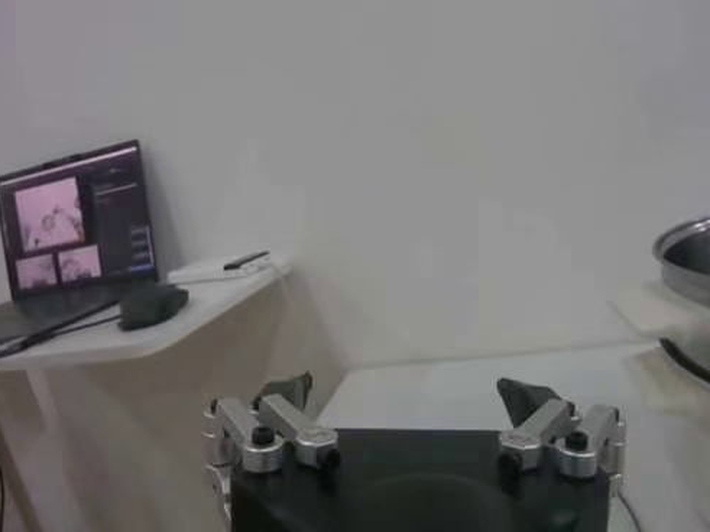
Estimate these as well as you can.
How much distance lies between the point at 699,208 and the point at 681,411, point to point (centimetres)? 42.2 cm
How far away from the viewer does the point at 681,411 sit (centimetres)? 30.3 cm
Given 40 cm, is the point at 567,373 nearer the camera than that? No
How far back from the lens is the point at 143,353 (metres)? 0.525 m
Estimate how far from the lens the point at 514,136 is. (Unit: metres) 0.664 m
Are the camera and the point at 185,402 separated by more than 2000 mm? No
